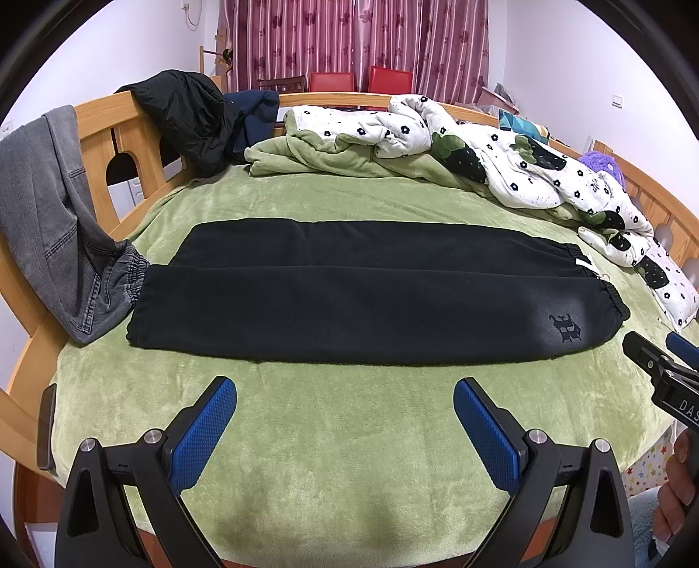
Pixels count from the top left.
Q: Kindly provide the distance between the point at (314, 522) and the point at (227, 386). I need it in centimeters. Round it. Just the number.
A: 18
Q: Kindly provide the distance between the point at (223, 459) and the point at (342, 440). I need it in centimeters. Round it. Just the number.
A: 12
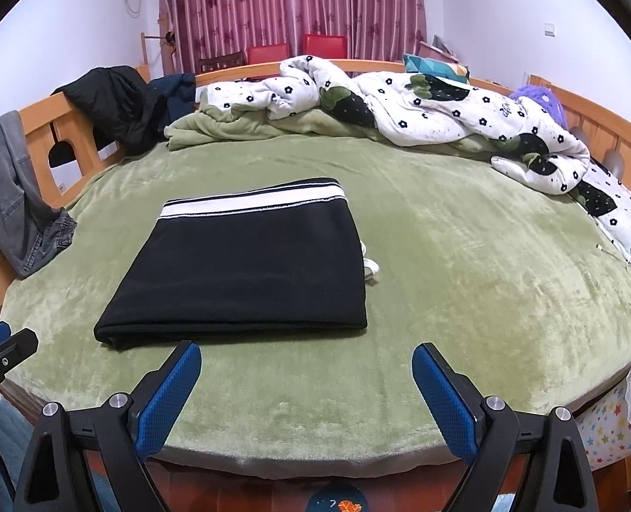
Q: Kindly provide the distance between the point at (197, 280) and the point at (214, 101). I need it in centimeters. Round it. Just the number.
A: 85
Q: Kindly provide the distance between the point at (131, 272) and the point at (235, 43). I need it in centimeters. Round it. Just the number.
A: 241
